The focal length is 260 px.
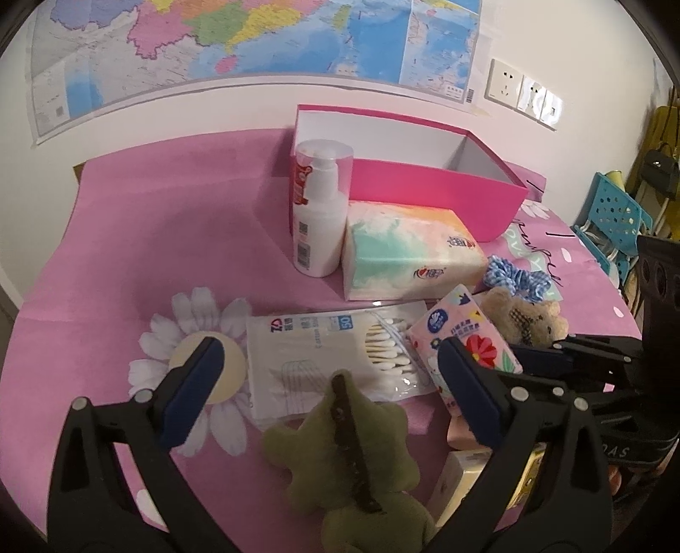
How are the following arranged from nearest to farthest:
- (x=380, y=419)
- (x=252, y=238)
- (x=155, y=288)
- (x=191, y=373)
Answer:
(x=191, y=373) → (x=380, y=419) → (x=155, y=288) → (x=252, y=238)

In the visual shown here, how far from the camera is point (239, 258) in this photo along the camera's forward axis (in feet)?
0.796

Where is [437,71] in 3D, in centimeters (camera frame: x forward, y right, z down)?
(31.9, 18.2, -32.9)

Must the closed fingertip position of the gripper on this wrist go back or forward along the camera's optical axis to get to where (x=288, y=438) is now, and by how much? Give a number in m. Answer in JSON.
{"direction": "back", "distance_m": 0.020}

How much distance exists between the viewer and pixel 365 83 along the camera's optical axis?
0.336m

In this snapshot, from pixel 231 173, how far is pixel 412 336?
35.1 cm

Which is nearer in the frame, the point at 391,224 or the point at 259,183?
the point at 391,224

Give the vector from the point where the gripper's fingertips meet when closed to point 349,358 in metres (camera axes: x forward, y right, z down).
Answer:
(0.042, 0.014, 0.029)

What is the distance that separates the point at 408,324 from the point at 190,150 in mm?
399

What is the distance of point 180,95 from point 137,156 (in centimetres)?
12.8

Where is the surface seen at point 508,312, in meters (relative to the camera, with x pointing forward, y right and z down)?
(0.157, 0.131, 0.033)

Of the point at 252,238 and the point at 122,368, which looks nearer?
the point at 122,368

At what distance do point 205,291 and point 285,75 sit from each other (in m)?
0.333

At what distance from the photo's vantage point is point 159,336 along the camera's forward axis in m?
0.174

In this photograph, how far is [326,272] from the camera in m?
0.235

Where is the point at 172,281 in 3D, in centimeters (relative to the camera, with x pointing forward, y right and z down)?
(21.4, -14.8, 1.3)

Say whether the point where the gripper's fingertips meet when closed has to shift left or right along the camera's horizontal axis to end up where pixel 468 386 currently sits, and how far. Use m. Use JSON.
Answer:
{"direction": "right", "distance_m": 0.051}

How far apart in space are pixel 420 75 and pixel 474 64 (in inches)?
4.64

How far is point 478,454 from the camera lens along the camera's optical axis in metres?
0.111

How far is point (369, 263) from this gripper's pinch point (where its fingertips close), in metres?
0.074

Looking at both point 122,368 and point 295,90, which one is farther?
point 295,90

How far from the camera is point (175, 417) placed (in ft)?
0.199

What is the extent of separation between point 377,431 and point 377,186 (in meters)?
0.202

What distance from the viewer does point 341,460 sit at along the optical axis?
89mm

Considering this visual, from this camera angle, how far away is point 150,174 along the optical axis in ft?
1.112

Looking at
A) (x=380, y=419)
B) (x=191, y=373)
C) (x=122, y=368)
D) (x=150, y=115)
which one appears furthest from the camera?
(x=150, y=115)

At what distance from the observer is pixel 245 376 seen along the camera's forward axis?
0.546ft
